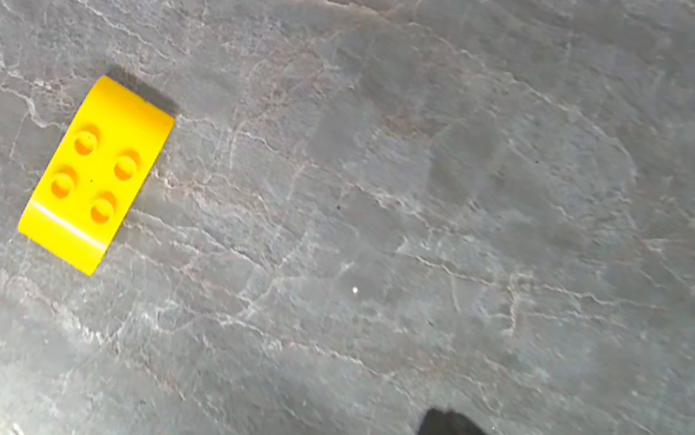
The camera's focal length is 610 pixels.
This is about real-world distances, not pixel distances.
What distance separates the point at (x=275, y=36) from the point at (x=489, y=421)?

0.155 m.

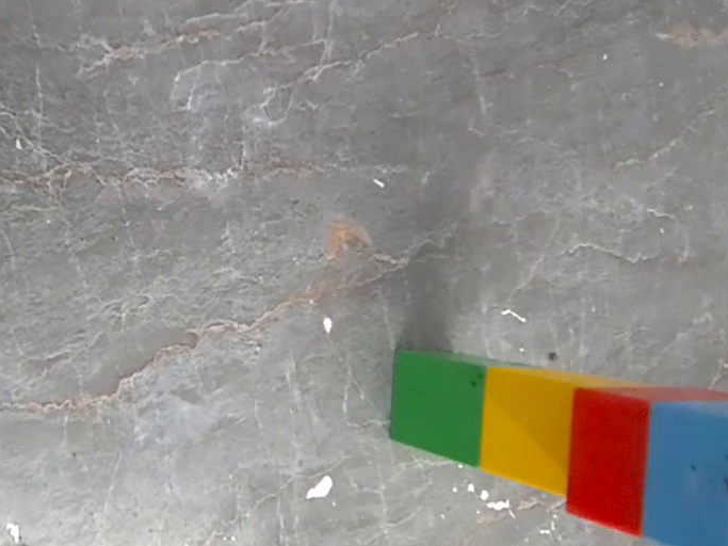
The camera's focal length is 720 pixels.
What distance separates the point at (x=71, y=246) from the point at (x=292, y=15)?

0.108 m.

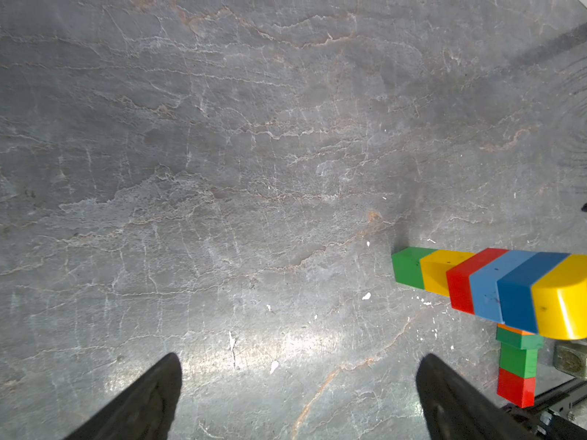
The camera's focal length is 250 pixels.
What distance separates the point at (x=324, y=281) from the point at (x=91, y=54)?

0.245 m.

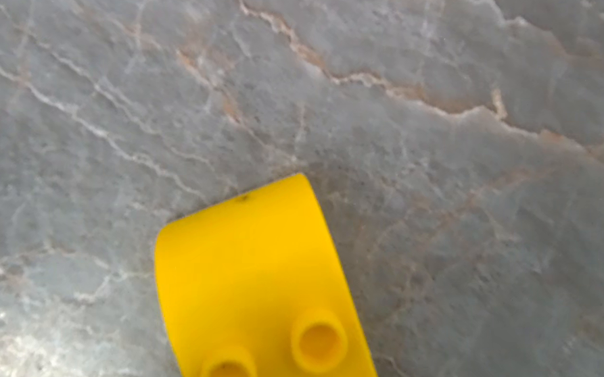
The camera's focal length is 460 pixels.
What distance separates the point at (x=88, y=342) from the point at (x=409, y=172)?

0.075 m.

